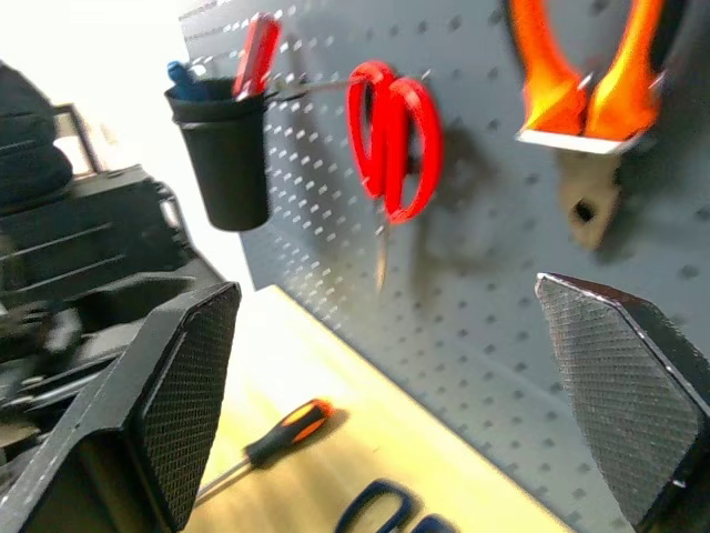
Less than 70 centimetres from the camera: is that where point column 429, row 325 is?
yes
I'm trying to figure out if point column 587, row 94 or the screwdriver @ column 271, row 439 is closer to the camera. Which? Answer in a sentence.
In the comparison between point column 587, row 94 and the screwdriver @ column 271, row 439, the closer to the camera is point column 587, row 94.
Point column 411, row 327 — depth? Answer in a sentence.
Relative to the camera, point column 411, row 327 sits at a depth of 37.7 centimetres.
